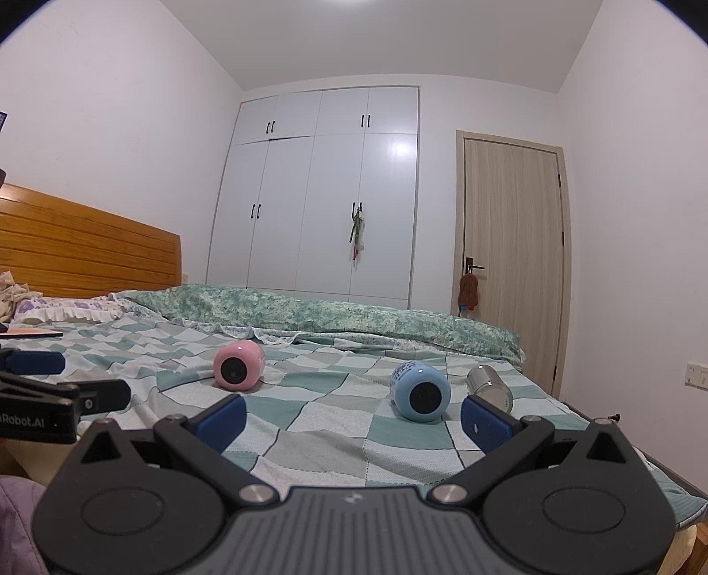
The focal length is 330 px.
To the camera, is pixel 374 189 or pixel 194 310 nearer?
pixel 194 310

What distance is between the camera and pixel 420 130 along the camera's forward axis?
230.0 centimetres

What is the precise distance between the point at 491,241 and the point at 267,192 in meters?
1.840

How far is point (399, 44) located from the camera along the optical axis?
1954 millimetres

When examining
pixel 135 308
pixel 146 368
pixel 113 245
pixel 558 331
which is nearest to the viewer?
pixel 146 368

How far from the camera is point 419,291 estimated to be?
2.316 meters

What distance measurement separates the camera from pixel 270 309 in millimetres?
1363

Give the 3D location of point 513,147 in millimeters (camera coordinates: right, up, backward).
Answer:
(1283, 1387, -2148)

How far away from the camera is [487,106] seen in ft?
7.150

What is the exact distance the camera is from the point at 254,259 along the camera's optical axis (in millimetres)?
2579

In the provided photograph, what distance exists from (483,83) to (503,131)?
1.812 feet

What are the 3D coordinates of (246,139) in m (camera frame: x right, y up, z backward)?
(-0.998, 1.688, -2.614)

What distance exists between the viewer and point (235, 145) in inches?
103.80

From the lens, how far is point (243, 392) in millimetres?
514

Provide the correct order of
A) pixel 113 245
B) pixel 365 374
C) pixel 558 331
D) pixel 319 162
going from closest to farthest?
pixel 365 374, pixel 113 245, pixel 558 331, pixel 319 162

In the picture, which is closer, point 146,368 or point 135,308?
point 146,368

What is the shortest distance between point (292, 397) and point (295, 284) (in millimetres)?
2058

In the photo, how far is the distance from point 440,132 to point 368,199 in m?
0.842

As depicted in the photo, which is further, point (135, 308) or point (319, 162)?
point (319, 162)

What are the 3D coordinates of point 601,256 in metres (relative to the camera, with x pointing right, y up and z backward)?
(1.630, 0.421, -1.680)

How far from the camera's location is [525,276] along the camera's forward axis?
2.157 metres

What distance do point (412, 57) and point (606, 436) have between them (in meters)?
3.062

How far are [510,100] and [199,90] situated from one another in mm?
2659
